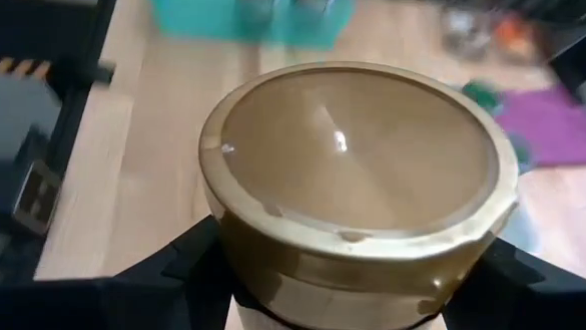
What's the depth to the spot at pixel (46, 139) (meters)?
0.305 m.
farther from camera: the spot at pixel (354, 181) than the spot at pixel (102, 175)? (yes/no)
No.
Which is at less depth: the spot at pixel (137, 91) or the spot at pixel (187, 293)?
The spot at pixel (187, 293).
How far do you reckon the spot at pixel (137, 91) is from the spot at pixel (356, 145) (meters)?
0.356 m.
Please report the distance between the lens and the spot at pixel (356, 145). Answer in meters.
0.069 m.
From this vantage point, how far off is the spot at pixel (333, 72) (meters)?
0.084 m.
